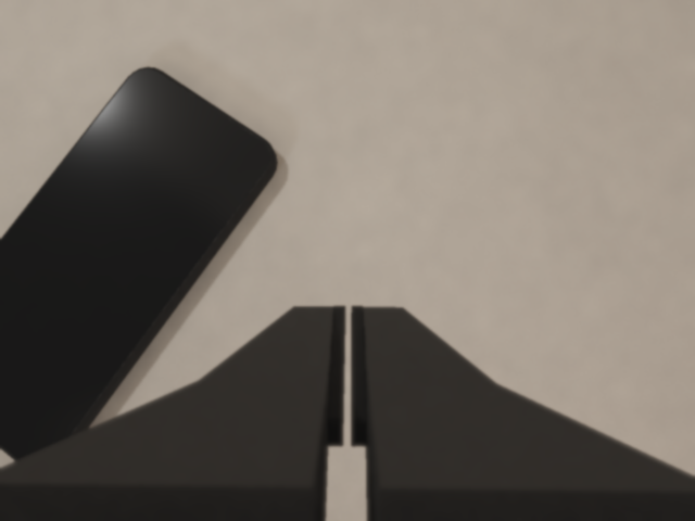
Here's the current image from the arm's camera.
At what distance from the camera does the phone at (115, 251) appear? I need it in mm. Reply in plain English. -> In camera coordinates, the phone at (115, 251) has a depth of 224 millimetres.
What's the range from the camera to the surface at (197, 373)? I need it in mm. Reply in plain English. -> The camera sees the surface at (197, 373) at a depth of 222 millimetres.
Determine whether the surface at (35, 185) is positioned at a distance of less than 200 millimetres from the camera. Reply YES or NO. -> NO
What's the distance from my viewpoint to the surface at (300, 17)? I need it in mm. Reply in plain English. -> The range from the camera to the surface at (300, 17) is 246 millimetres.
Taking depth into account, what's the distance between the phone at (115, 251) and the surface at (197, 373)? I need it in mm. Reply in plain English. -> From the phone at (115, 251) to the surface at (197, 373) it is 60 millimetres.
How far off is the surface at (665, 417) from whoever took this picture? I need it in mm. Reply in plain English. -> From the lens, the surface at (665, 417) is about 209 millimetres away.
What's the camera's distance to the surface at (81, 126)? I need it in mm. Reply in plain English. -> Looking through the camera, the surface at (81, 126) is about 243 millimetres away.
